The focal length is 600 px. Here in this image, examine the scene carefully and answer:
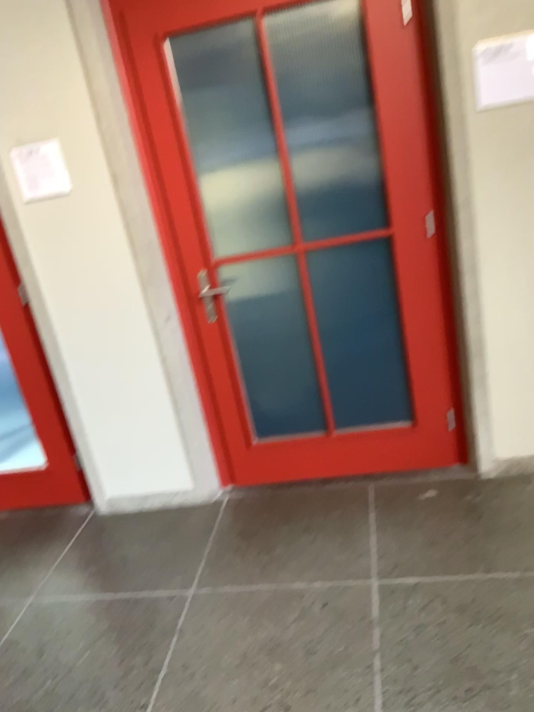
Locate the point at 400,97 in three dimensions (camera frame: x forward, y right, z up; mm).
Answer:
(2242, 496, 960)

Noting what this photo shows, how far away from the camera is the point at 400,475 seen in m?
2.75

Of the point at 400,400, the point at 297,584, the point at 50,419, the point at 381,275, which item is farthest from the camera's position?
the point at 50,419

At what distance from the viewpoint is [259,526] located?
258 cm

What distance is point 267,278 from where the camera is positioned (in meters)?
3.49

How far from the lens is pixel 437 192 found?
2357 millimetres

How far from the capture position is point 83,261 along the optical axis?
8.40 ft

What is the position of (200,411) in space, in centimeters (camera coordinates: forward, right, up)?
(280, -32, -27)

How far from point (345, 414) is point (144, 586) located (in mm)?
1121

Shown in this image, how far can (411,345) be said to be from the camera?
2549 millimetres

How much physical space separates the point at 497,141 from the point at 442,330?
77cm

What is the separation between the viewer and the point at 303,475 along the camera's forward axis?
285 centimetres

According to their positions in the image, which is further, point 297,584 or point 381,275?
point 381,275

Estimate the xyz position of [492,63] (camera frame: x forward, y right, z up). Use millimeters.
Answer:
(2109, 789, 1021)

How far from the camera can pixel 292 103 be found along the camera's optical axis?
233cm

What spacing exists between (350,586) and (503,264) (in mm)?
1347

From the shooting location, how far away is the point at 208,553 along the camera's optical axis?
246 cm

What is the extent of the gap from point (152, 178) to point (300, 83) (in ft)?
2.30

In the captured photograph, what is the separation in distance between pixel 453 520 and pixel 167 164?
6.02 feet

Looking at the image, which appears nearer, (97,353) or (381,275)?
(381,275)

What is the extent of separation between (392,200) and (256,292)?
4.41 feet

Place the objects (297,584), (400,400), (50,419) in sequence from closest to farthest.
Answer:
(297,584)
(400,400)
(50,419)

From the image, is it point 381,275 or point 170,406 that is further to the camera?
point 170,406
